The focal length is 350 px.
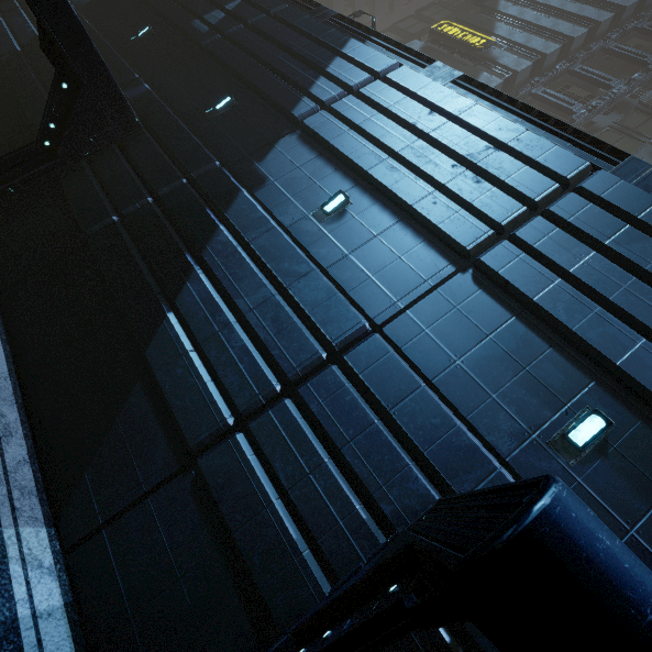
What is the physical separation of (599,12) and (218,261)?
38.7 m

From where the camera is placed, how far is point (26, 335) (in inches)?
282

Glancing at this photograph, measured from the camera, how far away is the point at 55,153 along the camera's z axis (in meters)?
9.10

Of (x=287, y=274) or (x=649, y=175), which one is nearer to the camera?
(x=287, y=274)

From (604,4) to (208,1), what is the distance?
33448mm

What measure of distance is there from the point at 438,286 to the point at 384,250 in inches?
51.2

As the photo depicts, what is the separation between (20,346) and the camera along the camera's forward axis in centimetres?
706

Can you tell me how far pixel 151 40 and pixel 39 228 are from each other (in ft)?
30.3

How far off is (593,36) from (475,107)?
31.2m

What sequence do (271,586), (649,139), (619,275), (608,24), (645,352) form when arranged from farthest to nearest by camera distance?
(608,24), (649,139), (619,275), (645,352), (271,586)

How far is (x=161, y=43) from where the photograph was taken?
12.7m

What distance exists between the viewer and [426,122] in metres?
8.59

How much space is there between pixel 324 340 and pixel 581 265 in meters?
4.73

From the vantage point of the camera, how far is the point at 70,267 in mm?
7930

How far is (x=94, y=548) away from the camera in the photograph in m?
5.20

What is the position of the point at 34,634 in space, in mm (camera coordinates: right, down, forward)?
(-3490, 3697, 4200)

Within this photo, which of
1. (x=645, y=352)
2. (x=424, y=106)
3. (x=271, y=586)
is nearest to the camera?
(x=271, y=586)

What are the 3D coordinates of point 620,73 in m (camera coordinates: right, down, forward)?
(23.72, -20.38, 28.46)

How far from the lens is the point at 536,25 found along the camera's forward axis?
27881mm

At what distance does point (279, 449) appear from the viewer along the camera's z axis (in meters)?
5.37

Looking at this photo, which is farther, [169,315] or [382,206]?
[382,206]

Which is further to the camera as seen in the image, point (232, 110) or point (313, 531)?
point (232, 110)

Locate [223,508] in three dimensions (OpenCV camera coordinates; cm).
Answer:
(-148, 263, 507)
